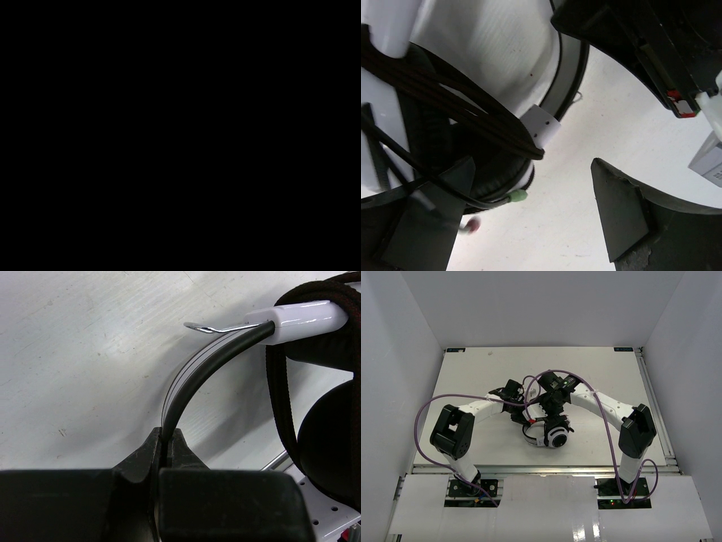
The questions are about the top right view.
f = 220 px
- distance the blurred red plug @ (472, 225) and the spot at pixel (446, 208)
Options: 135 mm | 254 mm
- 254 mm
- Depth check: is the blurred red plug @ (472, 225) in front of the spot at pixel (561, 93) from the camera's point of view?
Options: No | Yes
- No
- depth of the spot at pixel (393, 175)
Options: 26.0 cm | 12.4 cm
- 12.4 cm
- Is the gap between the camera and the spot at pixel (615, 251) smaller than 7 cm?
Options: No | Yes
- No
